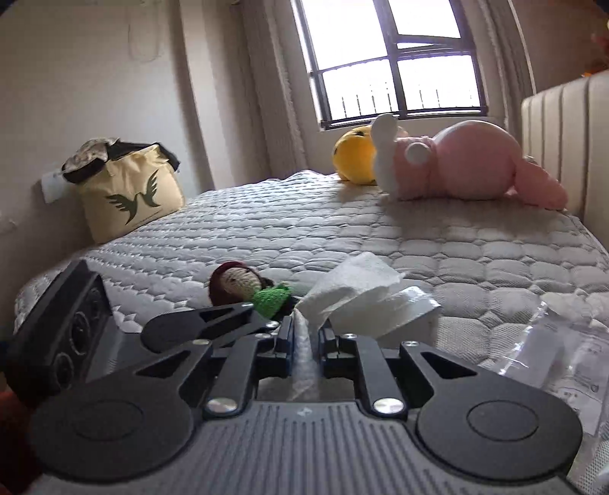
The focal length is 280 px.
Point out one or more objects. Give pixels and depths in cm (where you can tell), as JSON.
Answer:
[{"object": "crocheted doll", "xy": [244, 286], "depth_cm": 33.7}, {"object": "plastic bag", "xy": [552, 362]}, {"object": "tissue", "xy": [354, 293]}, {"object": "pink plush", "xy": [457, 168], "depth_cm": 56.3}, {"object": "quilted mattress", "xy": [343, 229], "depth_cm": 60.1}]

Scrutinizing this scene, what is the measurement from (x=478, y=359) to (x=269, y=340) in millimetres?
213

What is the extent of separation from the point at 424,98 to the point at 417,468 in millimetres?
2254

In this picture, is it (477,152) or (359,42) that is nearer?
(477,152)

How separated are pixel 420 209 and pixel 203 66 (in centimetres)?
200.1

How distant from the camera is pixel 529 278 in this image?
28.2 centimetres

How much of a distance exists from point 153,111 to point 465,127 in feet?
5.936

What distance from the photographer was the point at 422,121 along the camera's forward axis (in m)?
1.769

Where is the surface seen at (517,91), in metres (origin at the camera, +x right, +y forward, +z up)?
(1.354, 1.180, 1.043)

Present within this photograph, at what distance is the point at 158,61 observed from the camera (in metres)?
1.428

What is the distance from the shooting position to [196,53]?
1615mm

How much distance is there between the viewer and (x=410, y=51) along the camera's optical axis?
1576mm

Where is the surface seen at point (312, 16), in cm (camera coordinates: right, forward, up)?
(6.8, 181.3, 208.6)

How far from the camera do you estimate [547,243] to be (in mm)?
341

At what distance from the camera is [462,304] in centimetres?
28.4

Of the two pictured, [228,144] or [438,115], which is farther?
[228,144]

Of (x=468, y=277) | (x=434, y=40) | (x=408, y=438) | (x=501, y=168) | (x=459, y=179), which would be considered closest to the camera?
(x=408, y=438)

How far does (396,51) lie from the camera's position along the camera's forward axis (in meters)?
1.634
